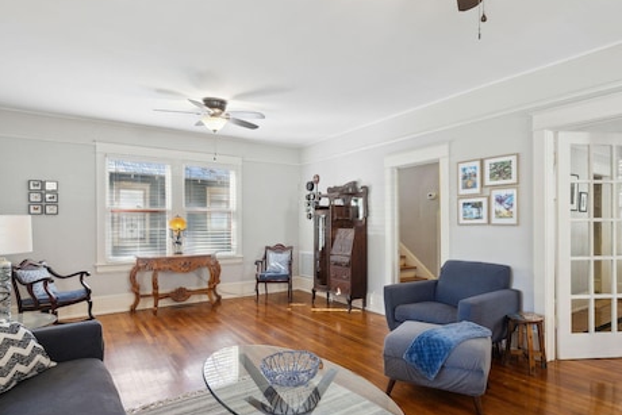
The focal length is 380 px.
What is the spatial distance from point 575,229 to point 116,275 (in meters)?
5.49

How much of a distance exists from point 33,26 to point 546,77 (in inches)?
155

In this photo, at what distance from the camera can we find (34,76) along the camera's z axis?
12.4 ft

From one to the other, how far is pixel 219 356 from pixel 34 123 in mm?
4324

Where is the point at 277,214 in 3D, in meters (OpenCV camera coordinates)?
(-0.55, 0.13, 6.64)

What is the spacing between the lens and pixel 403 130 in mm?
4608

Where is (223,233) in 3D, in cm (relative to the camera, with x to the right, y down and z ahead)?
(-138, 43, 622)

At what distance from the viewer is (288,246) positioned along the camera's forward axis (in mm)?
6534

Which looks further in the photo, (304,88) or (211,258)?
(211,258)

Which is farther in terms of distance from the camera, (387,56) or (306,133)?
(306,133)

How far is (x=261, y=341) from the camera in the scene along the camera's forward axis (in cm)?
381

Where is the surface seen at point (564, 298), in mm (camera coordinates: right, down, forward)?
(2220, 793, 3083)

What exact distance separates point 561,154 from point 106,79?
13.8 ft

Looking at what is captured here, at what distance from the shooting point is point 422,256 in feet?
20.3

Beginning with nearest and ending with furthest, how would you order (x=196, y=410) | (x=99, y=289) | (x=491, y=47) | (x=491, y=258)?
(x=196, y=410), (x=491, y=47), (x=491, y=258), (x=99, y=289)

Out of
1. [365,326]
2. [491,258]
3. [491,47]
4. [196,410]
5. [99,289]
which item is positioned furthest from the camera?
[99,289]

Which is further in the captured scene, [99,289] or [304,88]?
[99,289]

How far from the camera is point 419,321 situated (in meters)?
3.23

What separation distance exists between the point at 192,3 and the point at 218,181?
3897 mm

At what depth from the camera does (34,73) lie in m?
3.71

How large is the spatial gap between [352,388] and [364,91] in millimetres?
3001

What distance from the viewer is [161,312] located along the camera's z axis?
5190mm

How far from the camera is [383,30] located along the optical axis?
8.78 feet
